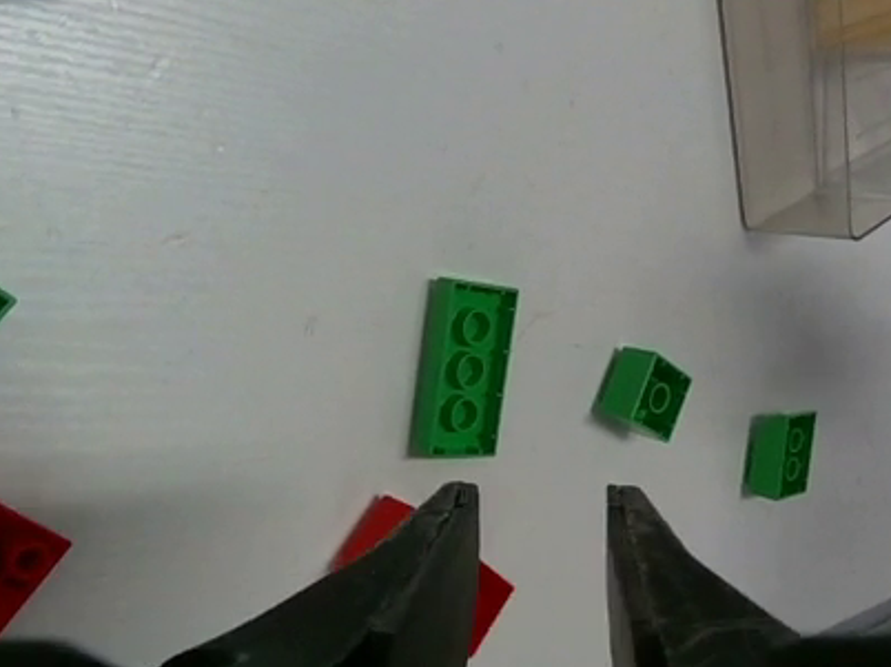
Query: Okay, and how long is the green lego? In inches, please.
Result: 2.5
Query: Please report the distance between the lens and the green lego. In inches, please.
Result: 12.5
